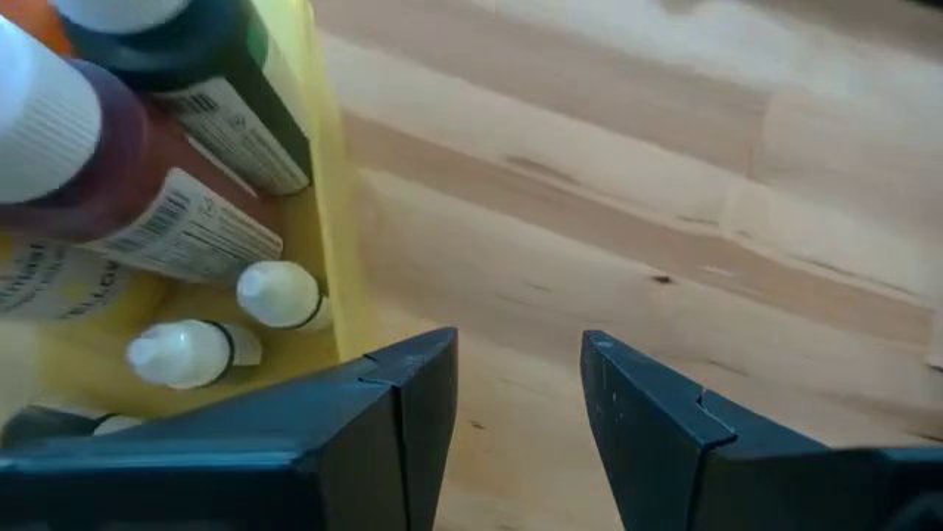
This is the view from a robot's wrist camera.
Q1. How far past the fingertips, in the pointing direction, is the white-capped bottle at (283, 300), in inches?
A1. 1.1 inches.

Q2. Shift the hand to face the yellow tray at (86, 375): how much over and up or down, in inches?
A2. 5.6 inches to the left, 1.3 inches down.

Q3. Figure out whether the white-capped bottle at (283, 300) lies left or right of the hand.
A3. Left.

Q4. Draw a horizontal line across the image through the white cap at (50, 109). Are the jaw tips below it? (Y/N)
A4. Y.

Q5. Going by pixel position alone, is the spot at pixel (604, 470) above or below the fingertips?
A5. Below.

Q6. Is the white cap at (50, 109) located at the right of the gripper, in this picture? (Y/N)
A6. N.

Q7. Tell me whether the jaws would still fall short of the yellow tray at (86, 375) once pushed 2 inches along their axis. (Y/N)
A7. N.

